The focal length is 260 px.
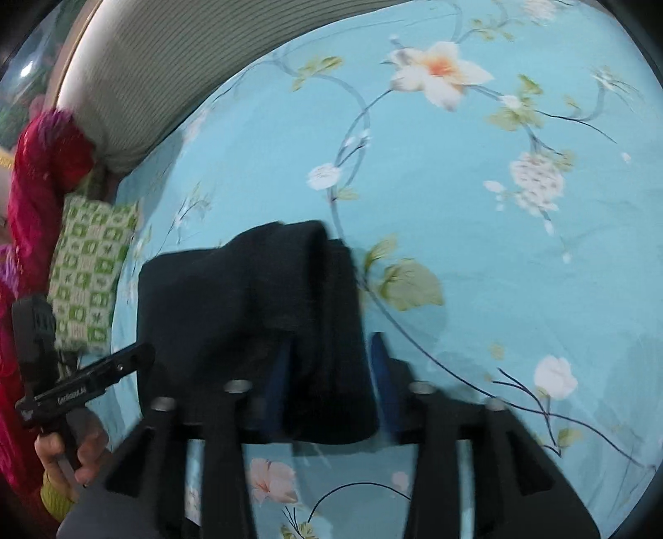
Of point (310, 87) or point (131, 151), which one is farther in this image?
point (131, 151)

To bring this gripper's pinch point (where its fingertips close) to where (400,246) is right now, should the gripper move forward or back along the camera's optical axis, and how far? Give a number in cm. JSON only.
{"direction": "forward", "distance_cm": 3.8}

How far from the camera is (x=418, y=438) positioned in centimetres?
6.2

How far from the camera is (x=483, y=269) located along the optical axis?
0.456 feet

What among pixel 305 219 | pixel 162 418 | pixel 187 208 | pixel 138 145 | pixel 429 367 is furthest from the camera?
pixel 138 145

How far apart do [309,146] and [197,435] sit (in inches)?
9.63

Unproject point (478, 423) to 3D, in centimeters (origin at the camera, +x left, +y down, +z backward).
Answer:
(-4.7, 4.7, -6.0)

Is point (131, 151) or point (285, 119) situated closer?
point (285, 119)

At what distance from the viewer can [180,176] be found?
1.104 ft

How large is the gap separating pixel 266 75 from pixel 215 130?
108 mm

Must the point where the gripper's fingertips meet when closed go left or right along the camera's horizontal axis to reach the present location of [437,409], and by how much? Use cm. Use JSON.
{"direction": "right", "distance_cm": 3.2}

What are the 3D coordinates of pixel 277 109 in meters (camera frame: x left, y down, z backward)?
(0.061, -0.194, -0.252)

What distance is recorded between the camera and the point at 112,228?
385 millimetres

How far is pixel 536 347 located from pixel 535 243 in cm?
6.6

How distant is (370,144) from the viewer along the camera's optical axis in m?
0.199

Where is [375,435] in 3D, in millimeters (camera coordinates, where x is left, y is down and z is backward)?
(-31, 107, -143)

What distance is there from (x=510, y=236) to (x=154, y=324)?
0.271 meters

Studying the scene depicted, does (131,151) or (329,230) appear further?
(131,151)

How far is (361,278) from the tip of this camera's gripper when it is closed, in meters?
0.061

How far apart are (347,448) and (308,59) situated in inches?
15.59

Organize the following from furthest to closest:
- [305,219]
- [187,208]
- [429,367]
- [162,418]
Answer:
1. [187,208]
2. [305,219]
3. [429,367]
4. [162,418]

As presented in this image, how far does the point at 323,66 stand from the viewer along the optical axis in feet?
0.741

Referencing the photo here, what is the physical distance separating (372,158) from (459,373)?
0.174 meters

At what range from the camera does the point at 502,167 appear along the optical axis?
0.143 meters

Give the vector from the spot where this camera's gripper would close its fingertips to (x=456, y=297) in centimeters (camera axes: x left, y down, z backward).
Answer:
(-7.8, -2.2, -1.4)

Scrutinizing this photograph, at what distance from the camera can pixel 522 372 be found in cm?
11.1

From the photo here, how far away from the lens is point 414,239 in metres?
0.164
